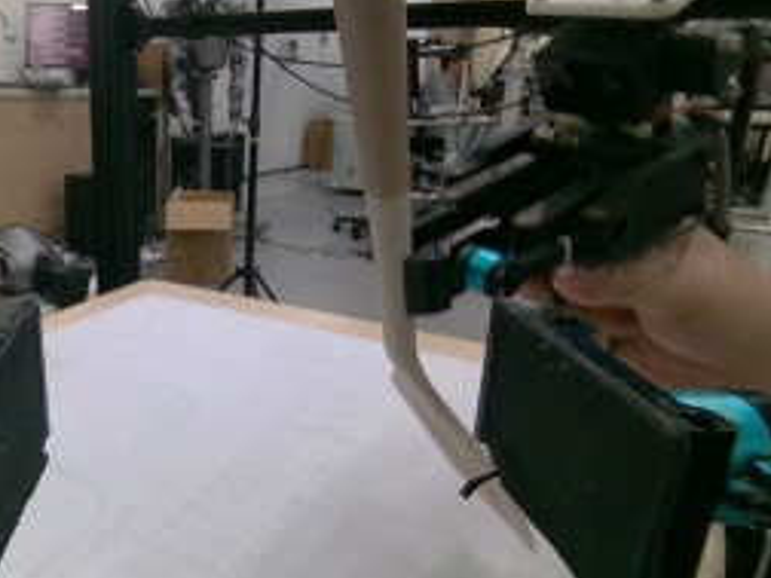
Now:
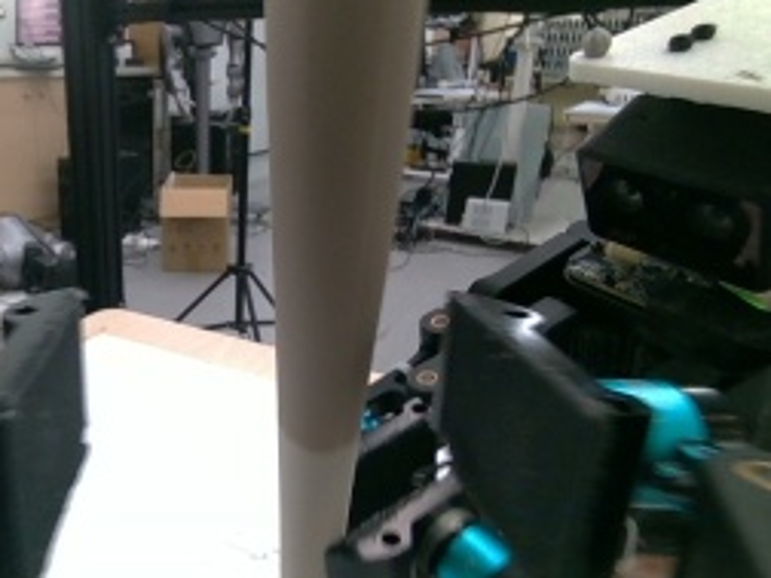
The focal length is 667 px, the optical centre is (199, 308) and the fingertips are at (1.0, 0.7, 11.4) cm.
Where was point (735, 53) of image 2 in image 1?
out of view
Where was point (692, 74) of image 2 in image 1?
[591, 2]
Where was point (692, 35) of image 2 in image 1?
out of view
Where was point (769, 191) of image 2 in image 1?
[634, 62]
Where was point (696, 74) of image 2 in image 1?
[592, 1]
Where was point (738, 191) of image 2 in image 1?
[619, 64]
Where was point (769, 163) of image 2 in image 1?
[633, 47]
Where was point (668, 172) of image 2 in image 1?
[583, 57]
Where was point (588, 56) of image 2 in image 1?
out of view
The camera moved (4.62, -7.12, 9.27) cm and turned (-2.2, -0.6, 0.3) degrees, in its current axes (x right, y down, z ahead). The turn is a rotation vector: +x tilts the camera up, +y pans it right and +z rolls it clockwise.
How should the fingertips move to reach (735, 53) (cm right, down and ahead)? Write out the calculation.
Match in image 1: out of view, so can't triangulate
Depth by eye ≈ 12.7 cm
Right of the camera = (x - centre x) * depth / focal length = (735 - 199) * 12.7 / 667 = 10.2 cm
Down from the camera = (y - centre y) * depth / focal length = (53 - 308) * 12.7 / 667 = -4.9 cm
Offset = (right, down, depth) - fingertips = (10.2, -4.9, 12.7) - (1.0, 0.7, 11.4) = (9.2, -5.6, 1.3) cm
Would the fingertips close on that exact spot? no
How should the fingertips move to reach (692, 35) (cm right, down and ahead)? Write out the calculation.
Match in image 1: out of view, so can't triangulate
Depth by eye ≈ 13.6 cm
Right of the camera ≈ 10.2 cm
Down from the camera ≈ -5.7 cm
Offset = (right, down, depth) - fingertips = (10.2, -5.7, 13.6) - (1.0, 0.7, 11.4) = (9.2, -6.4, 2.2) cm
Would the fingertips close on that exact spot? no
